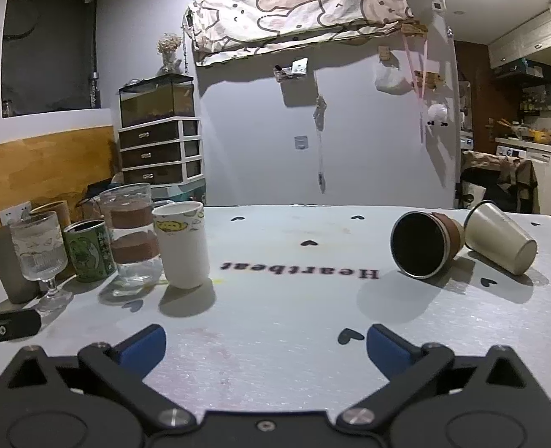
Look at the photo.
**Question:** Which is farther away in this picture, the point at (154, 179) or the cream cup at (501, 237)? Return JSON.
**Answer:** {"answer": "point at (154, 179)"}

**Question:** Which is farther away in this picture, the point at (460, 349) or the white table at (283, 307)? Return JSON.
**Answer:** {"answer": "white table at (283, 307)"}

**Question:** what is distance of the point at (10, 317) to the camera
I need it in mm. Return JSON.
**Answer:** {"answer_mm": 248}

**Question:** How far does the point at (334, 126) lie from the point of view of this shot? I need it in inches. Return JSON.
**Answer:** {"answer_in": 48.9}

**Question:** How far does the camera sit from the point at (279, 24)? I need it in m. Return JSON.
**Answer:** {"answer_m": 1.121}

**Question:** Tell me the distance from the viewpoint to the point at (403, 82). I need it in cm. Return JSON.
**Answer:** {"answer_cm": 109.6}

